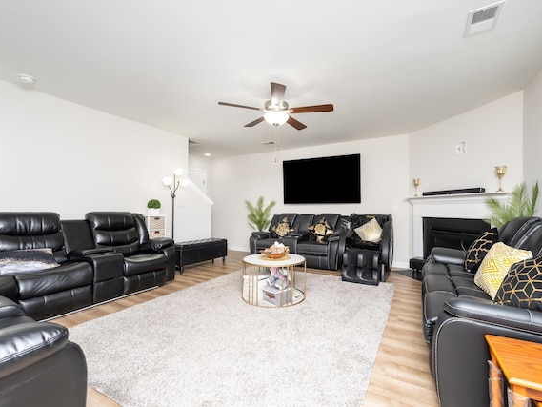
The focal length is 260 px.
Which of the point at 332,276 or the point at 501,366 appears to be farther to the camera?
the point at 332,276

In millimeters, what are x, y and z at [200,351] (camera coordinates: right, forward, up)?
(-535, 2050, -1132)

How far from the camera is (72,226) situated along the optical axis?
11.5 ft

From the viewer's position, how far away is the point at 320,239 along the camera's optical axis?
484cm

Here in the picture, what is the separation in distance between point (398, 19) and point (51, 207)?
457cm

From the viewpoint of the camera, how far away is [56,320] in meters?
2.68

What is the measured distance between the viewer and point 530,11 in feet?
6.21

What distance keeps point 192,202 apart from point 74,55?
3.32 m

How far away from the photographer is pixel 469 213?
3.81 m

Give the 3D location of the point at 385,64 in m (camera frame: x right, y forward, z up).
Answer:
(1.16, 2.60, 1.40)

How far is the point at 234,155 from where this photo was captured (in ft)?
23.6

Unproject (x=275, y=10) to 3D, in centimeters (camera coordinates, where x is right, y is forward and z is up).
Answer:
(4, 194, 143)

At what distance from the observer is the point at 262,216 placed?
662cm

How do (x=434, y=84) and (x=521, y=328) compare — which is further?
(x=434, y=84)

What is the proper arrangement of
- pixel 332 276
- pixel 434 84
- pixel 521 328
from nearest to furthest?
pixel 521 328, pixel 434 84, pixel 332 276

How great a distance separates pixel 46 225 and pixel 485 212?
578 cm

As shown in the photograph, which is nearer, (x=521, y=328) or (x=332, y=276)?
(x=521, y=328)

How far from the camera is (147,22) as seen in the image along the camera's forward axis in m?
2.15

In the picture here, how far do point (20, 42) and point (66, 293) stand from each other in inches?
93.5

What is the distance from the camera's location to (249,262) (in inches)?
121

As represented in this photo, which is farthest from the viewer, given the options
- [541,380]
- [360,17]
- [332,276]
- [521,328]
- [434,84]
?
[332,276]

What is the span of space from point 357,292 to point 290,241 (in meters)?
1.70

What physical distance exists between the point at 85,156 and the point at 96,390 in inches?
136
